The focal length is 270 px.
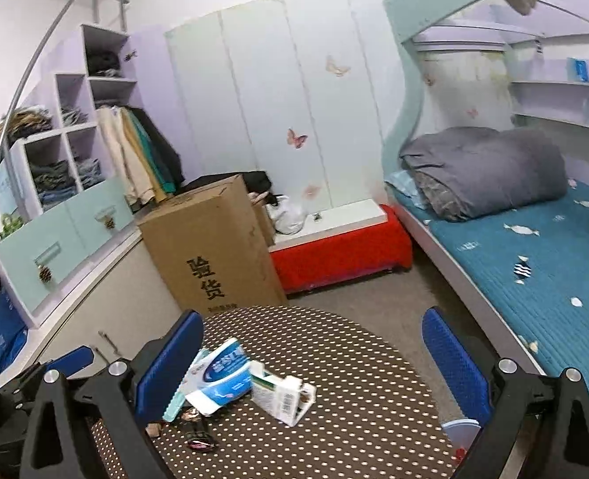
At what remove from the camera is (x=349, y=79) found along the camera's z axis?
1388 millimetres

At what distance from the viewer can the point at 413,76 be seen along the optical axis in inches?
52.61

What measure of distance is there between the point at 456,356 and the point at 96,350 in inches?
38.11

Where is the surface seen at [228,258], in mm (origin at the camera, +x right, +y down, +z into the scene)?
(-273, 80, 1104)

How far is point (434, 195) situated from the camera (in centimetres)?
108.2

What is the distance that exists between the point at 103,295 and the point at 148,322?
257 millimetres

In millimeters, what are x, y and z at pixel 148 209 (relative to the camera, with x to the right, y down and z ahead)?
(-765, -153, 1272)

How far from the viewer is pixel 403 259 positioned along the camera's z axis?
1492 millimetres

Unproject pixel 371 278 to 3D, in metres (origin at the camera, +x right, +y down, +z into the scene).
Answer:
(0.464, 0.237, 1.604)

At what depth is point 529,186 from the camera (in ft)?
3.000

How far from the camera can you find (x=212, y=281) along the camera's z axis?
1.149 metres

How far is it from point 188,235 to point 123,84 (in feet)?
3.560

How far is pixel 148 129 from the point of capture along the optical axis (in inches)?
50.22

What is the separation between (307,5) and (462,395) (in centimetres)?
182.4

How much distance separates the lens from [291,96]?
4.753ft

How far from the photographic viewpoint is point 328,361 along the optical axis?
1.162 ft

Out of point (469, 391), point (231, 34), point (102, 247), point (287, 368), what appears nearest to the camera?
point (469, 391)

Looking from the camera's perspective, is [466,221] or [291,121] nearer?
[466,221]

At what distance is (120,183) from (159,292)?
542 mm

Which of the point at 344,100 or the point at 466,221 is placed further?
the point at 344,100

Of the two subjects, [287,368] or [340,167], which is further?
[340,167]

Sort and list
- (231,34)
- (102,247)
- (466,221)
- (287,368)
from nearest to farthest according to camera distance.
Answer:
(287,368), (102,247), (466,221), (231,34)

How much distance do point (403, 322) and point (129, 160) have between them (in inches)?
60.26
